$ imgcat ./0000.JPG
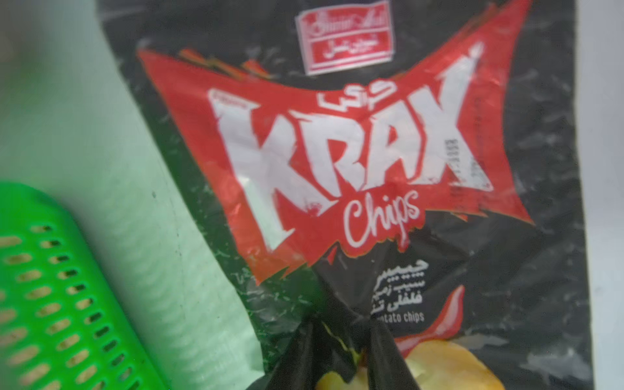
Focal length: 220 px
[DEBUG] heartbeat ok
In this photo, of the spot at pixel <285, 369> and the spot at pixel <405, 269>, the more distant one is the spot at pixel <405, 269>.
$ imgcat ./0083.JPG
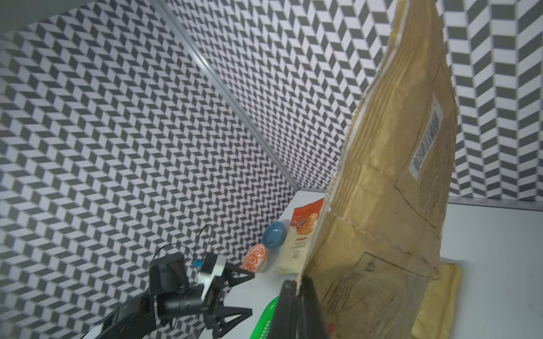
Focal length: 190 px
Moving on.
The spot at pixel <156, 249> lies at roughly 66.7 centimetres from the camera.
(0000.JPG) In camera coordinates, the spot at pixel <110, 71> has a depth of 10.4 centimetres.
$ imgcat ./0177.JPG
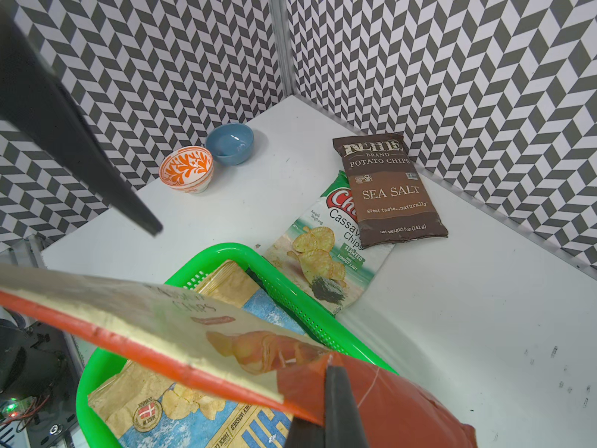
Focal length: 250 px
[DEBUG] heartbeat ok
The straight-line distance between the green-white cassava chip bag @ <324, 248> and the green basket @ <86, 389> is 38.2 centimetres.
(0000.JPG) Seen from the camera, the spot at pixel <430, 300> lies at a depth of 9.8 centimetres.
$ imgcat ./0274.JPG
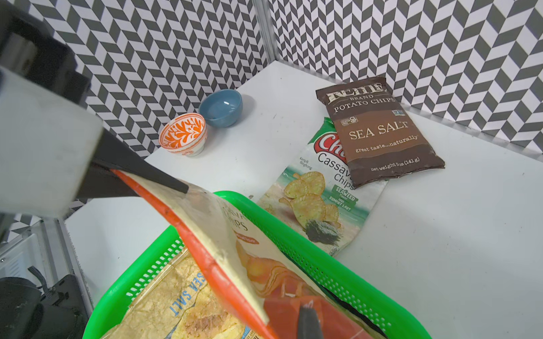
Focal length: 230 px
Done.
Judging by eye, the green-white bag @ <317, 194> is 42.2 centimetres from the camera.
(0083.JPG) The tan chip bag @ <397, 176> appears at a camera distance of 10.1 centimetres.
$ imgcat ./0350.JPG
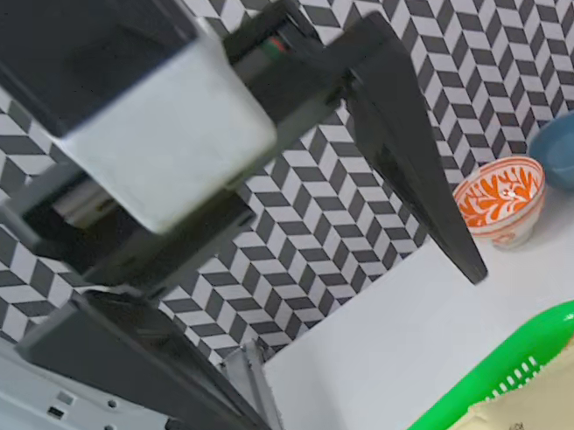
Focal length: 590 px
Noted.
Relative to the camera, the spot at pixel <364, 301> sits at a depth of 69.4 centimetres.
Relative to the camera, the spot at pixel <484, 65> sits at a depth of 72.5 centimetres.
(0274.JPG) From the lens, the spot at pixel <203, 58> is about 65.7 centimetres away.
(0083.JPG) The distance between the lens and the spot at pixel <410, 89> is 9.6 centimetres.
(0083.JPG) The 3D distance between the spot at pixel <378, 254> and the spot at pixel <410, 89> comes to 8.2 centimetres.
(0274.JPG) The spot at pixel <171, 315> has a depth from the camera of 27.3 centimetres.
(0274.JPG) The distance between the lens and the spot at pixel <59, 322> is 34.6 centimetres.
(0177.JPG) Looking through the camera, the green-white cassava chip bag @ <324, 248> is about 48.0 centimetres away.
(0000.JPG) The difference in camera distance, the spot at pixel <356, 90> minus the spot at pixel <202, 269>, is -2.9 centimetres.
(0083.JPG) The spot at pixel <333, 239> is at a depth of 8.8 centimetres.
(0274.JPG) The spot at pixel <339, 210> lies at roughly 39.4 centimetres from the camera.
